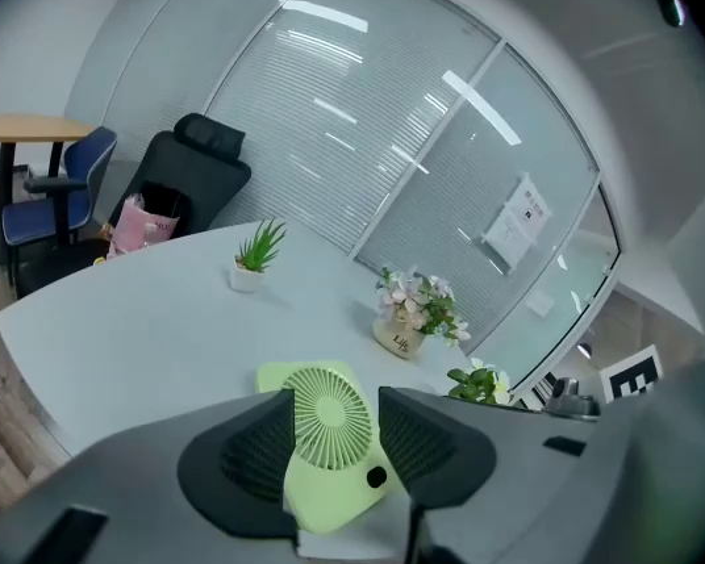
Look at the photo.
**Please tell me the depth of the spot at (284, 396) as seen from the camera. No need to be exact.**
3 inches.

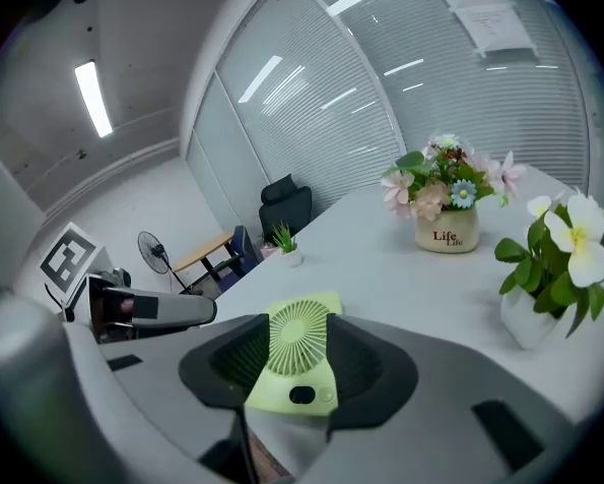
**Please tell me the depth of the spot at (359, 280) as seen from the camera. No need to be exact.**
11 inches.

